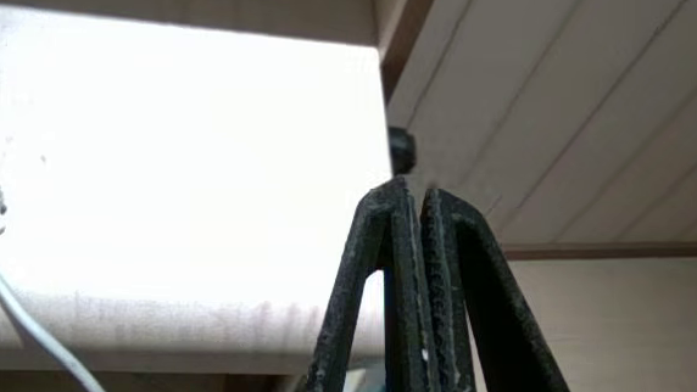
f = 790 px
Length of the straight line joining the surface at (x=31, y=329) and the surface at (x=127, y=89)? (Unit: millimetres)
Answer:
163 millimetres
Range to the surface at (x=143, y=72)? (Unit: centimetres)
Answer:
50.6 centimetres
